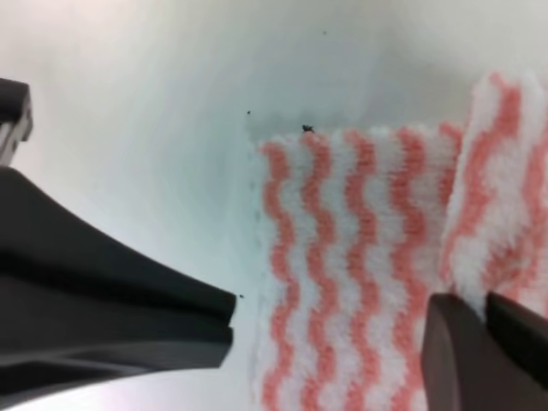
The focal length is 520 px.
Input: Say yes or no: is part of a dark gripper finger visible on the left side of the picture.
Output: Yes, it is.
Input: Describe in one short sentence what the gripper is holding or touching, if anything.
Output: The right finger is touching a striped cloth.
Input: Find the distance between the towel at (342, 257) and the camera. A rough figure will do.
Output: In camera coordinates, the towel at (342, 257) has a depth of 153 millimeters.
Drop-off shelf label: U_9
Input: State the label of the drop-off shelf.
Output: U_9
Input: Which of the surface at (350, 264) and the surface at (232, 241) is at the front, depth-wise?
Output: Depth-wise, of the surface at (350, 264) and the surface at (232, 241), the nearer is the surface at (350, 264).
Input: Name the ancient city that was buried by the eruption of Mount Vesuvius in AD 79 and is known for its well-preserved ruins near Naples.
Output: Pompeii
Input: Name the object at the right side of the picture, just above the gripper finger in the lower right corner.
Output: A striped towel
